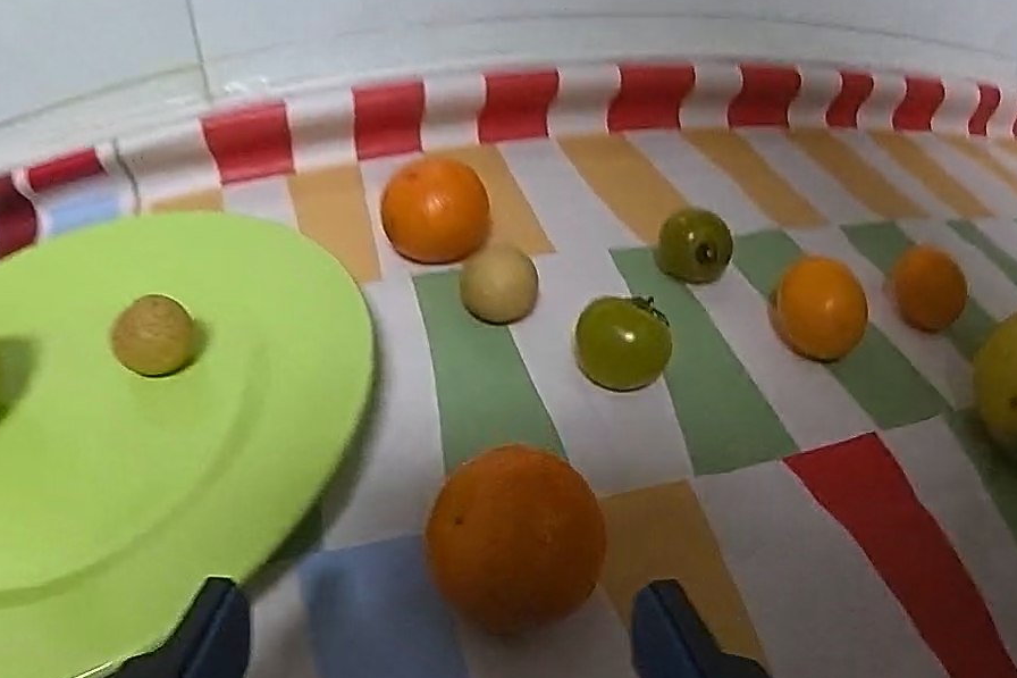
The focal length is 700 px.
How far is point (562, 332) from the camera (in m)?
0.229
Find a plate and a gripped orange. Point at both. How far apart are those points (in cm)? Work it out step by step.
Plate: pixel (9, 563), depth: about 16.6 cm
Gripped orange: pixel (514, 538), depth: about 13.6 cm
Gap in the image plane: about 13.7 cm
Depth gap = 16.6 - 13.6 = 3.0 cm
Distance = sqrt(gap in the image plane^2 + depth gap^2) = sqrt(13.7^2 + 3.0^2) = 14.0 cm
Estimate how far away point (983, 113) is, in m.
0.355
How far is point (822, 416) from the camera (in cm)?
19.5
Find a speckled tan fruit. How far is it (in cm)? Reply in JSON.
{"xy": [154, 333], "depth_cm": 20.7}
